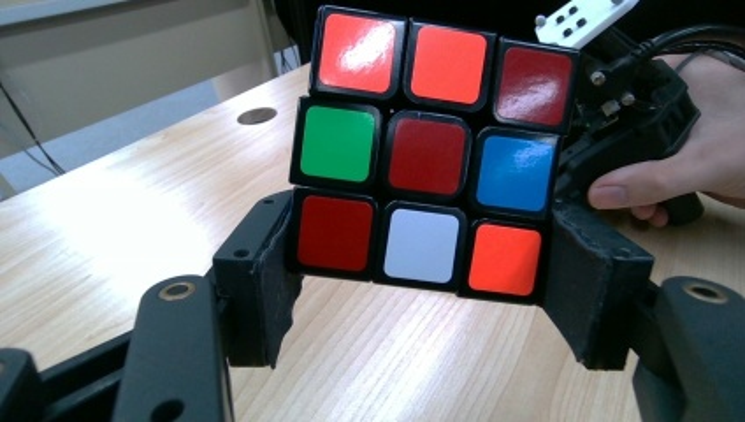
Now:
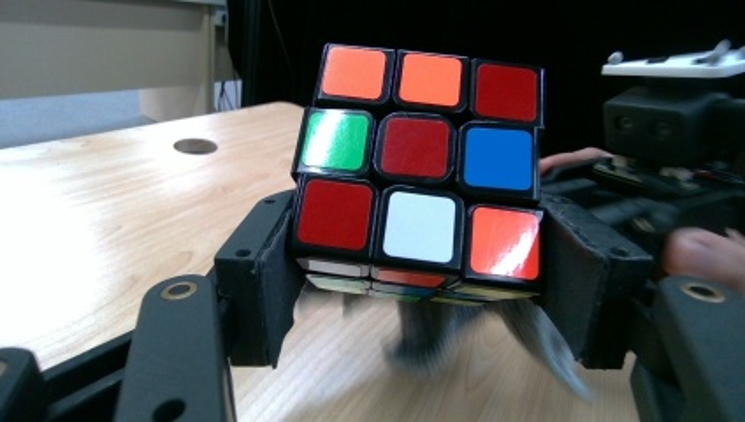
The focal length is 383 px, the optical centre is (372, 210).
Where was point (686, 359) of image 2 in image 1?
on the gripper
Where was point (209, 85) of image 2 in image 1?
[270, 57]
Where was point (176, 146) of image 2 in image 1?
[240, 120]
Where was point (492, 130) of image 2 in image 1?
moved
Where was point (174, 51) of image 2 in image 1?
[232, 33]
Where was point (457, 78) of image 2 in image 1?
moved
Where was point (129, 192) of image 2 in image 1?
[206, 171]
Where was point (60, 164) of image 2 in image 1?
[148, 158]
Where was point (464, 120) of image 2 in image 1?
moved
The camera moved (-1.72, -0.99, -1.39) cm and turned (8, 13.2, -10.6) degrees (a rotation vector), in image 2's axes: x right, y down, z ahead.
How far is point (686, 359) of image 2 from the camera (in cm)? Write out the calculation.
In image 1: it moves with the camera, so can't triangulate
Depth ≈ 5.2 cm
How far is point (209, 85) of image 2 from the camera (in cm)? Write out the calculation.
In image 1: (270, 57)
Lens distortion: small
Without the rotation = (270, 57) rotated by (-8, -13.2, 10.6) degrees = (203, 82)
Disparity in x = 203 - 209 = -6 px, too small to triangulate
Depth ≈ 177.8 cm
